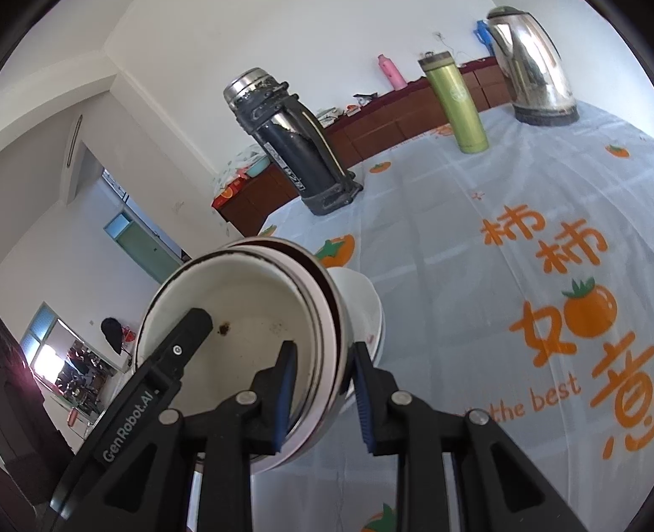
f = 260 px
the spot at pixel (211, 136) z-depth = 8.1 feet
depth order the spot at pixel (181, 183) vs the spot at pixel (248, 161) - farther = the spot at pixel (181, 183)
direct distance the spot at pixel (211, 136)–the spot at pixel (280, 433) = 10.2 feet
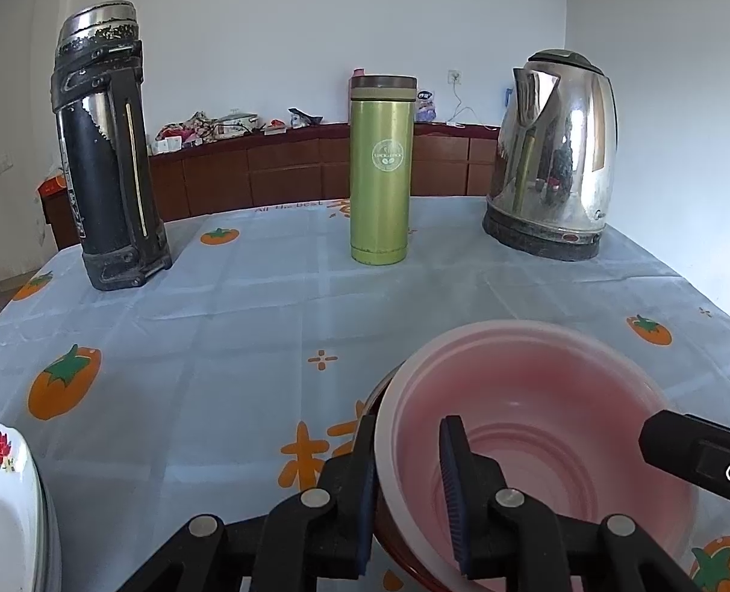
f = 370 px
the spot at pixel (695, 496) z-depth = 0.2 feet
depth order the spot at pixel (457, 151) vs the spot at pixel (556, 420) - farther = the spot at pixel (457, 151)
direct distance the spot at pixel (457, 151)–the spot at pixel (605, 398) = 6.7 feet
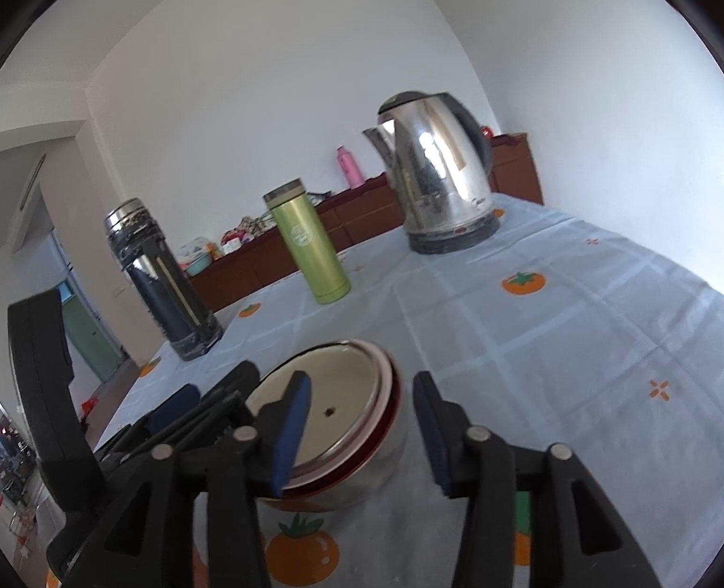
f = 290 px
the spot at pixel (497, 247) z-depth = 1.2 feet
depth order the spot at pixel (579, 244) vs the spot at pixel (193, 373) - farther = the spot at pixel (193, 373)
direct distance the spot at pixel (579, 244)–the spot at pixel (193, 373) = 2.0 feet
